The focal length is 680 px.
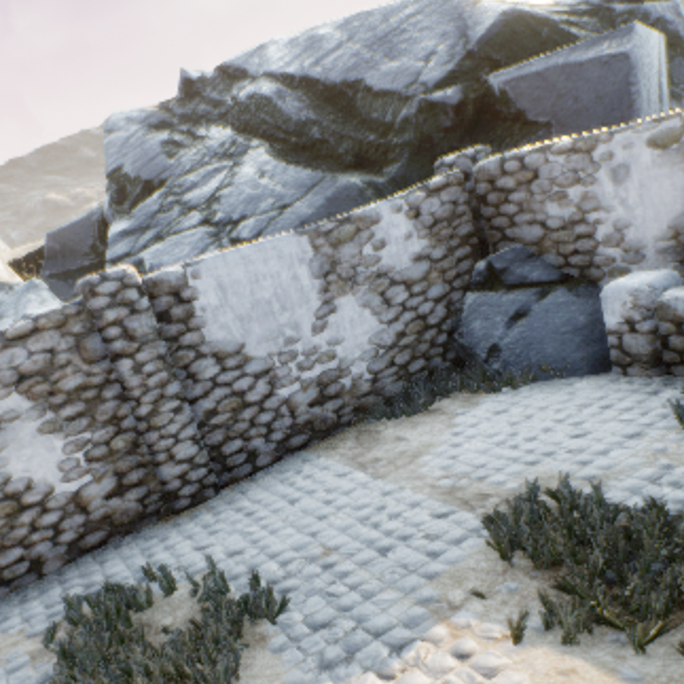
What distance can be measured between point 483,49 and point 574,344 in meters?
7.27

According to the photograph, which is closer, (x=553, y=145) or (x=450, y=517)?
(x=450, y=517)

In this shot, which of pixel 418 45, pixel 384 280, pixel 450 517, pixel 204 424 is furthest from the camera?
pixel 418 45

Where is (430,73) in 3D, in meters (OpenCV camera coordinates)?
(1.68, -5.13, 14.18)

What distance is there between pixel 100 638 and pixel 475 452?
461 cm

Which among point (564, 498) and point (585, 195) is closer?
point (564, 498)

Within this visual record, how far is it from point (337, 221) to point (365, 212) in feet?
1.57

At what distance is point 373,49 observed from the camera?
15778 mm

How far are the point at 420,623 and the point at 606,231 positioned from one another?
254 inches

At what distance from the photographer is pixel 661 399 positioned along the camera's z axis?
316 inches

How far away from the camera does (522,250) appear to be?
10740mm

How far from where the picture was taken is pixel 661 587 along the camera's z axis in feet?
15.1

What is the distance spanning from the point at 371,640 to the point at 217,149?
13.2m

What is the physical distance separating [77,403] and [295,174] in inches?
281

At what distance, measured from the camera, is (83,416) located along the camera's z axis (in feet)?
27.0

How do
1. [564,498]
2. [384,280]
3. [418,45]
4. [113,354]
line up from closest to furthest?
[564,498]
[113,354]
[384,280]
[418,45]

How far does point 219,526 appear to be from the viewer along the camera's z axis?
802cm

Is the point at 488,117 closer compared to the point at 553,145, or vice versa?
the point at 553,145

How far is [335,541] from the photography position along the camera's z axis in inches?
270

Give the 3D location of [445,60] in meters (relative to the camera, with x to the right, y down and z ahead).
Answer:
(1.98, -5.41, 14.34)

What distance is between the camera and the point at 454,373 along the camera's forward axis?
10639mm

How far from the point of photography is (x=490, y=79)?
42.7 ft

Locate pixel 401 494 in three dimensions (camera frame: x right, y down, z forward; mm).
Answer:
(650, 1735, 7488)
